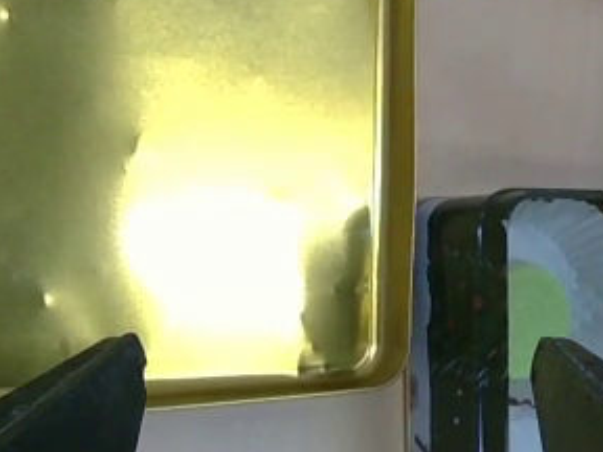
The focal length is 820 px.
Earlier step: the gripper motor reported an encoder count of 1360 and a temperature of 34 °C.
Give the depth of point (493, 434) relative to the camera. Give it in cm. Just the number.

25.4

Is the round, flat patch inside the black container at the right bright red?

No, the round patch inside the black container is light green.

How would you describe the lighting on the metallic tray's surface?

Strong, overexposed glare

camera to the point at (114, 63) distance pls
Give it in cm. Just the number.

25.2

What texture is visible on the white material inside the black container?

Pleated, radiating ridges

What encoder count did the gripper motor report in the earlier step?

1360 counts

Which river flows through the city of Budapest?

The Danube flows through Budapest.

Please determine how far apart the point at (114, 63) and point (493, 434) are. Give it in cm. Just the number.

16.3

